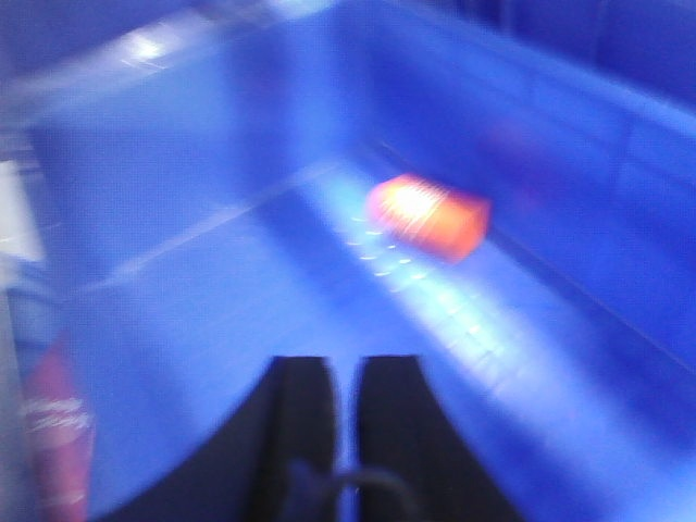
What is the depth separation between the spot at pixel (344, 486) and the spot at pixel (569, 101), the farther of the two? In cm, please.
24
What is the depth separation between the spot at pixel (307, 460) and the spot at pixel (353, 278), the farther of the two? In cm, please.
36
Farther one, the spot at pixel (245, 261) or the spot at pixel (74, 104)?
spot at pixel (245, 261)
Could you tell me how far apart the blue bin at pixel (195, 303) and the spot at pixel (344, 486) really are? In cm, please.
39
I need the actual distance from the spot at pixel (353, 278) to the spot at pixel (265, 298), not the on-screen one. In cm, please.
7
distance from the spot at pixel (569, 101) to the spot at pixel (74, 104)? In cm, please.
34
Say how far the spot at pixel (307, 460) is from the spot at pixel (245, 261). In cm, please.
39
